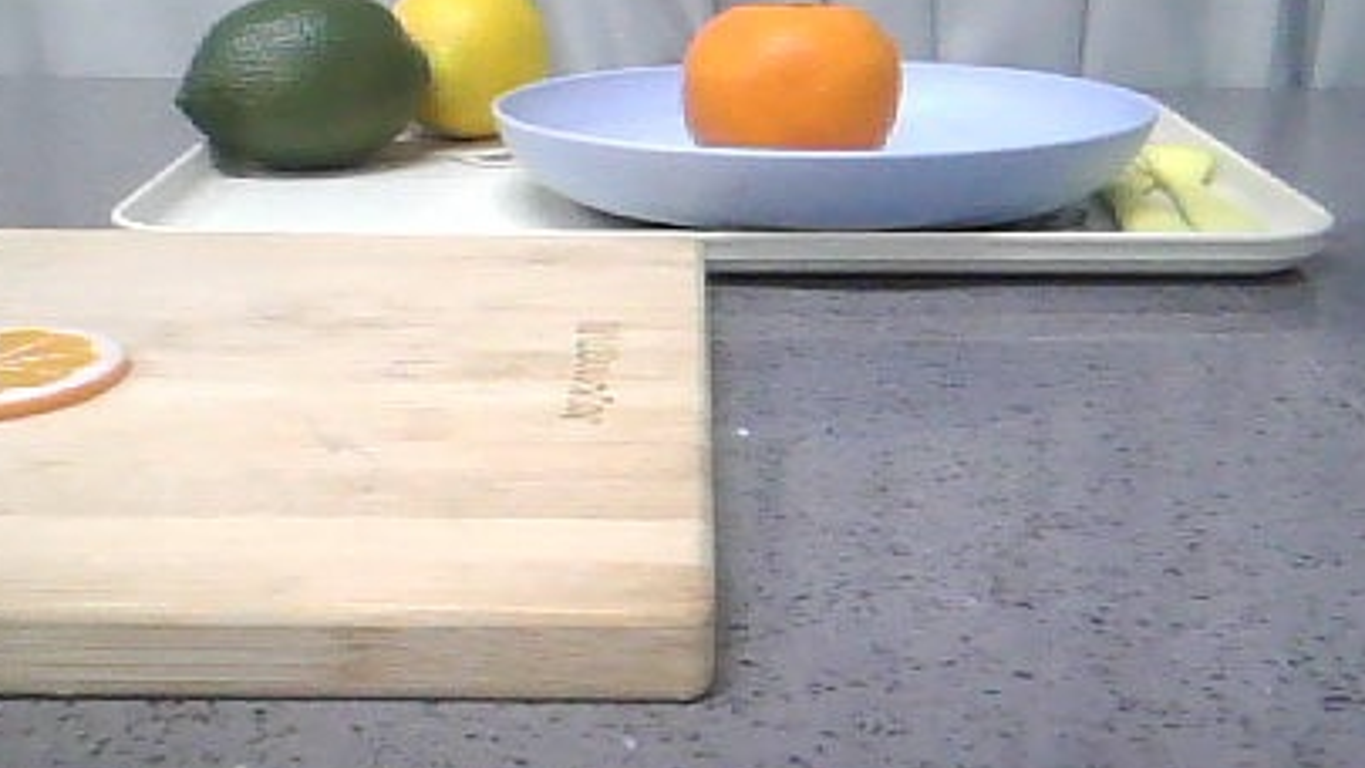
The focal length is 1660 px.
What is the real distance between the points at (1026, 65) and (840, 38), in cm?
32.1
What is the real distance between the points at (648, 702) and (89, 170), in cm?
71.0
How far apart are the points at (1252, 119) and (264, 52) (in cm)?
50.4
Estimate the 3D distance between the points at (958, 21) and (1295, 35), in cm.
17.6
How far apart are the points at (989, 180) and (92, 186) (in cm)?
57.1
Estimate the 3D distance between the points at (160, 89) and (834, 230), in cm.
49.3
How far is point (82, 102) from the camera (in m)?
0.854
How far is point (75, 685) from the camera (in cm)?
26.9
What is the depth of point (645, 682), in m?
0.269
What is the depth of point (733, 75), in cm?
53.8
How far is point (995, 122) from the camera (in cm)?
63.7
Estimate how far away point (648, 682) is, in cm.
26.9
